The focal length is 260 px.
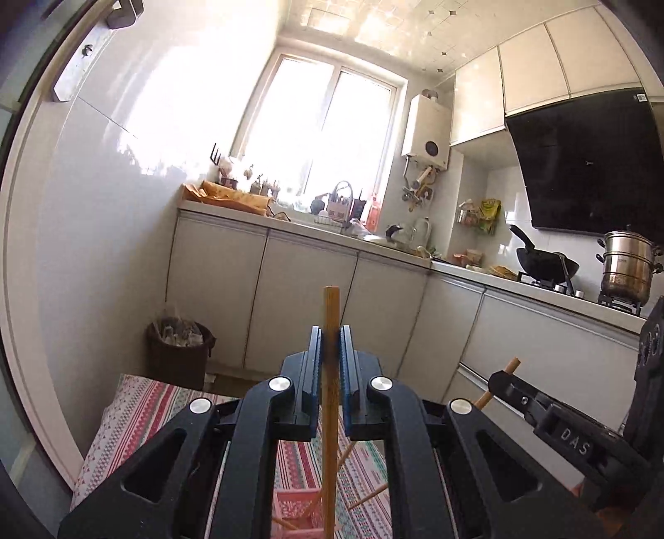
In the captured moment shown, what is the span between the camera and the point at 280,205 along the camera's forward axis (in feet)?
5.060

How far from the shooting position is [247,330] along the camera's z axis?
103.5cm

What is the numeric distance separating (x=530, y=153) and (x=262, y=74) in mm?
1793

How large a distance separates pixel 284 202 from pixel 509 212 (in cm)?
144.7

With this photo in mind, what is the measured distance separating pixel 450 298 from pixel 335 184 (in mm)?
1084

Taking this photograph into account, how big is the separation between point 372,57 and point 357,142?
30.53 inches

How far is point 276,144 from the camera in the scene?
1564mm

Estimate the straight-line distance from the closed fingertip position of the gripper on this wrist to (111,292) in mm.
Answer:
661

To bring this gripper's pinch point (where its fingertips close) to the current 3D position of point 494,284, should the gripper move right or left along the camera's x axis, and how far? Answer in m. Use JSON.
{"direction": "right", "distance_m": 0.588}

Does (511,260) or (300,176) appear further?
(300,176)

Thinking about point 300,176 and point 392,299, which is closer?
point 392,299

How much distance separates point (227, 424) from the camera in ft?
0.201

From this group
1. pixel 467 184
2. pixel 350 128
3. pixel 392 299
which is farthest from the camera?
pixel 350 128

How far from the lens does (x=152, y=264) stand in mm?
739

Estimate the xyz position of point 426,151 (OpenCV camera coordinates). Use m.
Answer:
(0.644, -0.814, 1.515)

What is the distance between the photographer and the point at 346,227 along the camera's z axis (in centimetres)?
149.0

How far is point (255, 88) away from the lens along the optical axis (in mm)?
1416

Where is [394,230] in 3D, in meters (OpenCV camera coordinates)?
(0.327, -0.215, 1.293)

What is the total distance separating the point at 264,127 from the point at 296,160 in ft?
1.112

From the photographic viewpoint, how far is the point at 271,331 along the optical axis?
1.063 meters

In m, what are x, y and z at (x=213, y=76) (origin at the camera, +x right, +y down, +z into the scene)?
(-0.458, -0.761, 0.695)

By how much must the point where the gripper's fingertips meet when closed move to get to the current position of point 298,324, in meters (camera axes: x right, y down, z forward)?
(-0.145, 0.190, 0.957)

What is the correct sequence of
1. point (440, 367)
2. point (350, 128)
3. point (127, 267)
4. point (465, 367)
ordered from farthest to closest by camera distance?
point (350, 128), point (440, 367), point (465, 367), point (127, 267)

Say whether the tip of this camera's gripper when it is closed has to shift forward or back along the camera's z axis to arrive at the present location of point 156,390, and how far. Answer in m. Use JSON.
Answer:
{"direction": "forward", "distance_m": 0.308}

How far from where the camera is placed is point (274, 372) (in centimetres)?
110.1

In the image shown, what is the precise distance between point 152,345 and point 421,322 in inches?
46.47

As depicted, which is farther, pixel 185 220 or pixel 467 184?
pixel 467 184
